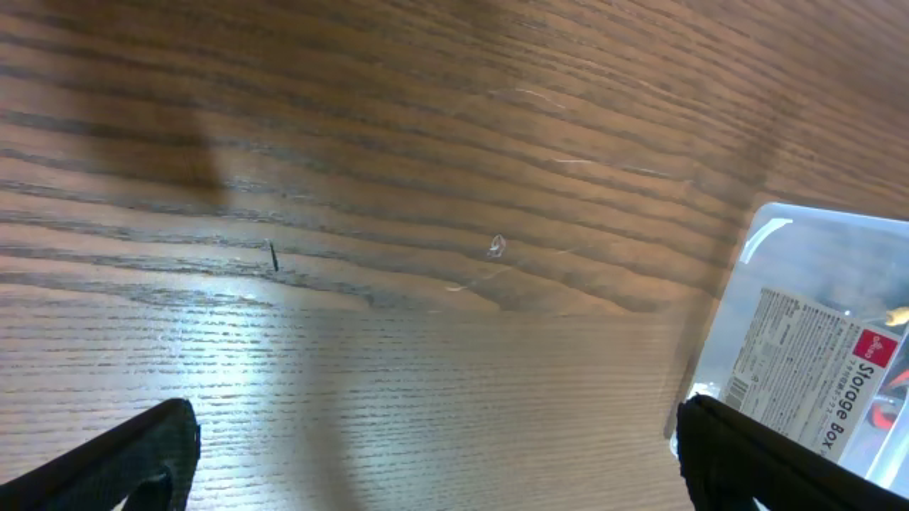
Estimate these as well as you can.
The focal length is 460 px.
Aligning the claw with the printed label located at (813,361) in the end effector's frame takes 16.4 centimeters right and 6.3 centimeters down.
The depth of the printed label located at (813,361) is 20.9 centimeters.
